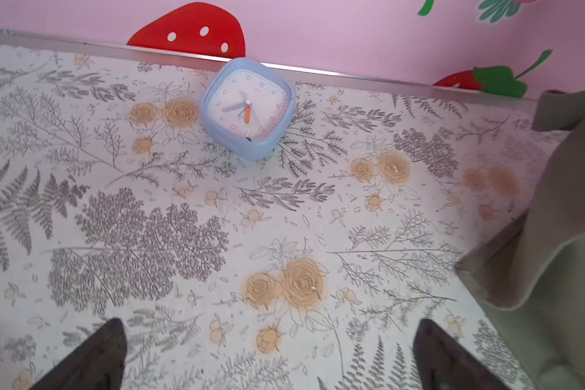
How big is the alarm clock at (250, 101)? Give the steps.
Real size ≈ 9.7 cm
Edge pixels: (223, 146), (271, 69)
Size in pixels = √((271 - 223)² + (146 - 69)²) = 91 px
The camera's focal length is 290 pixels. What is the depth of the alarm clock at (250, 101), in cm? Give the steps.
Depth = focal length · real size / size in pixels = 290 · 9.7 / 91 = 30.9 cm
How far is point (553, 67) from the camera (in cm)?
40.5
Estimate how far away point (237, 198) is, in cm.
30.7
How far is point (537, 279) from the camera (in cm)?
24.2
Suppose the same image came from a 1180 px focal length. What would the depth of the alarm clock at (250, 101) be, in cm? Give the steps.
Depth = focal length · real size / size in pixels = 1180 · 9.7 / 91 = 125.8 cm
